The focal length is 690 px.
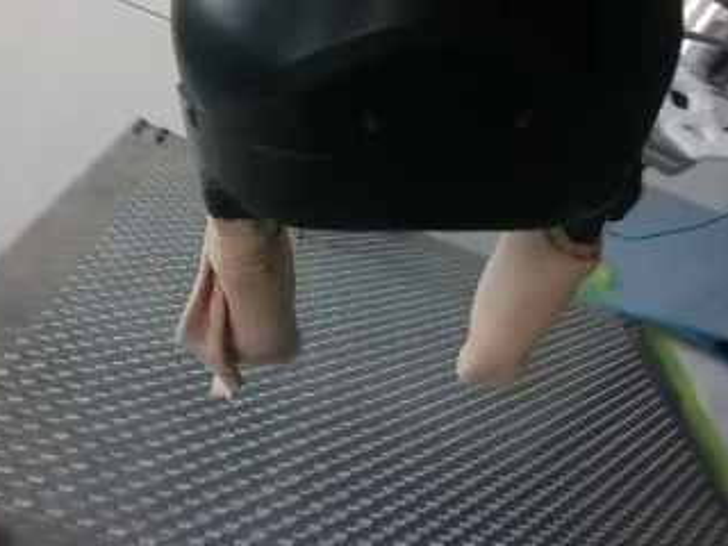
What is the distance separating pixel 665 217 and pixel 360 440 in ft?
3.462

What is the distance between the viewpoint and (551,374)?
83.7cm

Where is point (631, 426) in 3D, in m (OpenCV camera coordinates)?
(0.312, 0.180, 0.813)

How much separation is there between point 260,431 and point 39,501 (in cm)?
17.7

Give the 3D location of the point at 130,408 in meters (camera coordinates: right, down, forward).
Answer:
(-0.176, 0.102, 0.517)

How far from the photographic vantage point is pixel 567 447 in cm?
72.0

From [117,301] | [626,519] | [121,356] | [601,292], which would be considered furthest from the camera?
[601,292]

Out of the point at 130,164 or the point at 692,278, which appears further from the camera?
the point at 692,278

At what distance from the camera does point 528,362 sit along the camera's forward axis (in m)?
0.835

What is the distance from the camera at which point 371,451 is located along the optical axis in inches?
23.19

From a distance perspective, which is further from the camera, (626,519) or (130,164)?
(130,164)

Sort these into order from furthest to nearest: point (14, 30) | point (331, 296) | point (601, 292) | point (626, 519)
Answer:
point (14, 30)
point (601, 292)
point (331, 296)
point (626, 519)

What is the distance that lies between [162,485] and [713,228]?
1313 millimetres

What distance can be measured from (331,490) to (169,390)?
152 mm

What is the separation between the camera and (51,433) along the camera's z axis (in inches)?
18.43

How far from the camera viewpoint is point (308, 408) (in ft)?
1.971

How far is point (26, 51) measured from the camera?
52.98 inches

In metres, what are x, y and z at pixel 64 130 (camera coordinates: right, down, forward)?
(-0.617, -0.293, 1.428)

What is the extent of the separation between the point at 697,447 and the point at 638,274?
0.416 m

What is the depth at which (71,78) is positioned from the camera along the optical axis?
1375mm

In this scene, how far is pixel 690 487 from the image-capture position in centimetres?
75.4

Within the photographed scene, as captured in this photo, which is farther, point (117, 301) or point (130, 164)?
point (130, 164)

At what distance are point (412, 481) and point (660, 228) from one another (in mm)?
983
